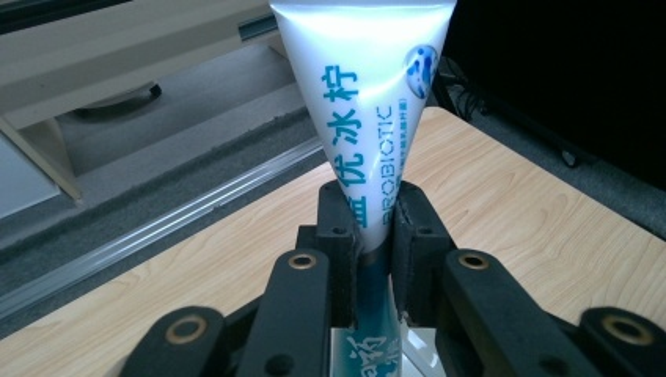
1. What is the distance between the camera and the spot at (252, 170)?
Its depth is about 1330 millimeters.
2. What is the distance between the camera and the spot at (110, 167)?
Its depth is about 1376 millimeters.
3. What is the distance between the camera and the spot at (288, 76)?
Its depth is about 1759 millimeters.
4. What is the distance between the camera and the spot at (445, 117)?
Its depth is about 551 millimeters.
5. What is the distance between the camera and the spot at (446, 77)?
Its depth is about 1563 millimeters.
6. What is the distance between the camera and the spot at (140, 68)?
Its depth is about 1152 millimeters.
